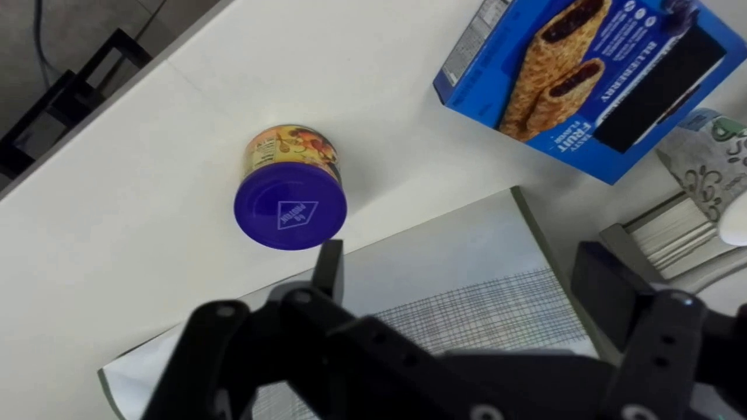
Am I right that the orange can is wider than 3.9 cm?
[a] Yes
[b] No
a
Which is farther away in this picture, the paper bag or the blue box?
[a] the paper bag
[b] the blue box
a
